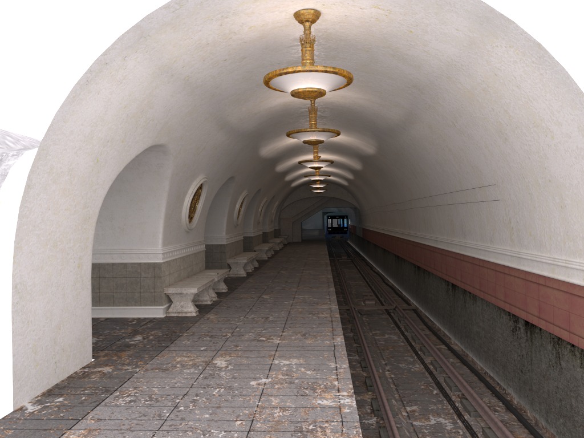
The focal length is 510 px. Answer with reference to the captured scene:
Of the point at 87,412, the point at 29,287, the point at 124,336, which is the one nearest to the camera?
the point at 87,412

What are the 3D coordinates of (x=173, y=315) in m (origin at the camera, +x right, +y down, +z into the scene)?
(-2.12, 1.72, 9.07)

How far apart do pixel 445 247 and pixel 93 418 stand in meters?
8.58

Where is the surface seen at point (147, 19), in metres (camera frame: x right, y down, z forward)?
(-1.32, -1.82, 4.63)

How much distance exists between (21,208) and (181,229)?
5.51 m

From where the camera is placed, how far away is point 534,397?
6.85 meters

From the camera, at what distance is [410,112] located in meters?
8.62

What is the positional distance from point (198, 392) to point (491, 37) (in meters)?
4.49

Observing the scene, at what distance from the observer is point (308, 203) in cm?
3428

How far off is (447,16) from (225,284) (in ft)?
31.5

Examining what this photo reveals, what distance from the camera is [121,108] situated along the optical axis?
564cm

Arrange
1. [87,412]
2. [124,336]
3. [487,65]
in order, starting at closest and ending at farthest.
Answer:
[87,412] < [487,65] < [124,336]

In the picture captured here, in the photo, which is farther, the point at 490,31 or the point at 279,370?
the point at 279,370

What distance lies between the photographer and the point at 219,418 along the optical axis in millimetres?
4386

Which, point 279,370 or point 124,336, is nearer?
point 279,370

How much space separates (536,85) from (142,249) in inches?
265

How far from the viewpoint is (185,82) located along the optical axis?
6423 mm

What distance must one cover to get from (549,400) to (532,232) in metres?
2.12

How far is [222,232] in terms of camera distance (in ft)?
49.2

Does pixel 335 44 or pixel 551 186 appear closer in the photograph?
pixel 551 186

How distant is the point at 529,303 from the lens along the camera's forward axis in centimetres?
673

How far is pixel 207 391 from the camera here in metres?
5.09

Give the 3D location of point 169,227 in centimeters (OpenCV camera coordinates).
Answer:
(-227, 15, 938)
